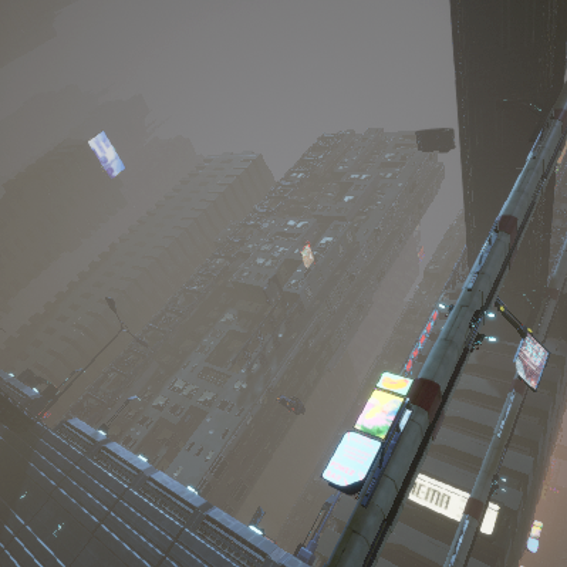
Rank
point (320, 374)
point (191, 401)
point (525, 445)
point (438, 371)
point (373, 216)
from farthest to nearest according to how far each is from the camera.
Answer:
1. point (373, 216)
2. point (320, 374)
3. point (191, 401)
4. point (525, 445)
5. point (438, 371)

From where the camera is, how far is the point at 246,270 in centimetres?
6574

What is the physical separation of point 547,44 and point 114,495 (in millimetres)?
38842

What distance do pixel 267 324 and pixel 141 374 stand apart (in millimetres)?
18163

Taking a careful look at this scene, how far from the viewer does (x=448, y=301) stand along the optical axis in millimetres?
50066

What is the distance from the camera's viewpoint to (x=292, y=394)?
5796 cm

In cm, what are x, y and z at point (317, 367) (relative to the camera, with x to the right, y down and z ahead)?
(447, 1172, 6182)

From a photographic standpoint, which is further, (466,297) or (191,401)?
(191,401)

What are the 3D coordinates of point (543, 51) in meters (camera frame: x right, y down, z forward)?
(14.27, -12.65, 27.20)

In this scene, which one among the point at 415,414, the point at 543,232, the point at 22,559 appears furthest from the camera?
the point at 543,232

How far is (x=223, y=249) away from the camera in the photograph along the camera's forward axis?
74.1 meters

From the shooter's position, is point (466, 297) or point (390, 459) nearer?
point (390, 459)

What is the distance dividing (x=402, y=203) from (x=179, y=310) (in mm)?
39407

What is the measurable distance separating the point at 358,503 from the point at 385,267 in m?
63.4

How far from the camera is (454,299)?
51380 mm

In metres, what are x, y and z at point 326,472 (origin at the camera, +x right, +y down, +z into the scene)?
(1.36, 6.24, 14.60)

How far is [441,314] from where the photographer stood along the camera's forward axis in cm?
4960

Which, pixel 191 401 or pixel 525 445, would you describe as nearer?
pixel 525 445

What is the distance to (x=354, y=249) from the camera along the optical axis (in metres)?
66.4

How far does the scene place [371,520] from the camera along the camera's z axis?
1249 cm

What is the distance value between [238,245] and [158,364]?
27062 mm

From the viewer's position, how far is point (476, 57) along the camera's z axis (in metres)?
29.1

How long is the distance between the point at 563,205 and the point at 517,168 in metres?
28.7
